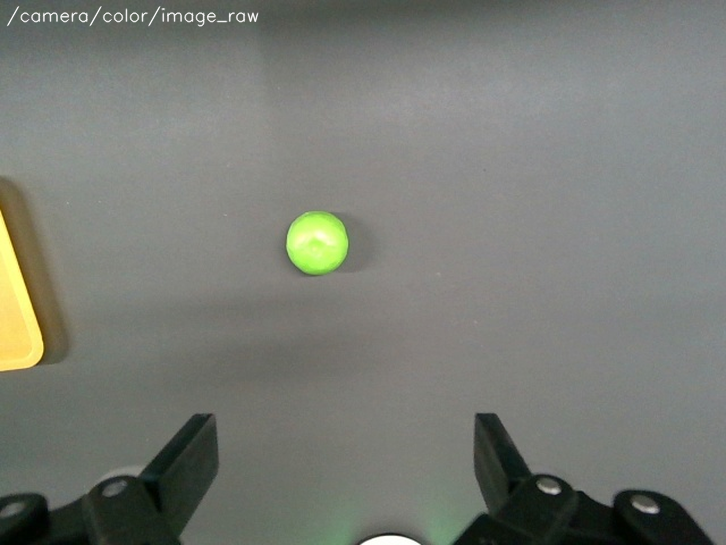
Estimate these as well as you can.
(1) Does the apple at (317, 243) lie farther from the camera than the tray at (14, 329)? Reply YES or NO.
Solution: NO
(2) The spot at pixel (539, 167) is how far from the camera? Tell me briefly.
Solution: 55.7 cm.
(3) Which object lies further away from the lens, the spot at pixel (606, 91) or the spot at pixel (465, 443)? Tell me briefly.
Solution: The spot at pixel (465, 443).
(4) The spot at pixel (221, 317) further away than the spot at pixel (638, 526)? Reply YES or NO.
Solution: YES
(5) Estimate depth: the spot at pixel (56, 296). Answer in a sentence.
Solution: The depth is 60.2 cm.
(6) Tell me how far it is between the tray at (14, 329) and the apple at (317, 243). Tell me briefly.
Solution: Straight line: 45.5 cm.
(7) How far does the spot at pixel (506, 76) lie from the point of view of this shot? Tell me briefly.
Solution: Around 53.0 cm.
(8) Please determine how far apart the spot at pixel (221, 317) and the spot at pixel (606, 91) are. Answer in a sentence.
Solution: It comes to 57.6 cm.
